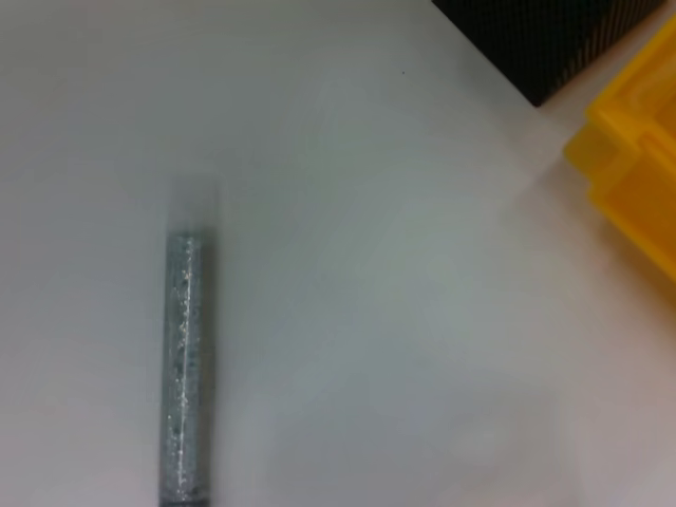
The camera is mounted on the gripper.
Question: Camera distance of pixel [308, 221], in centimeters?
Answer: 21cm or so.

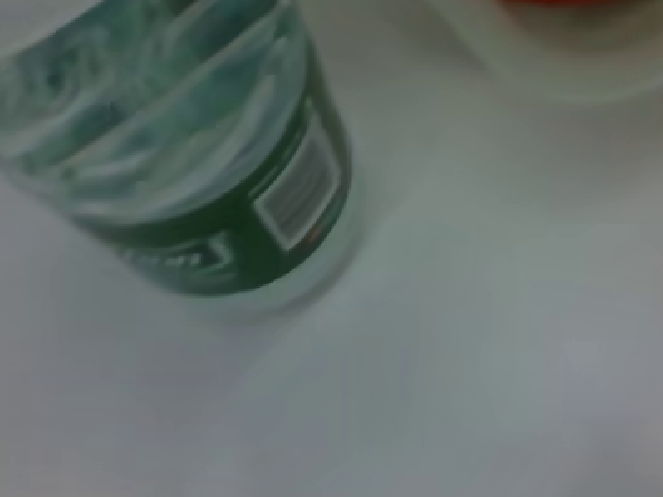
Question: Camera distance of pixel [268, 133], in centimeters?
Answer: 17cm or so.

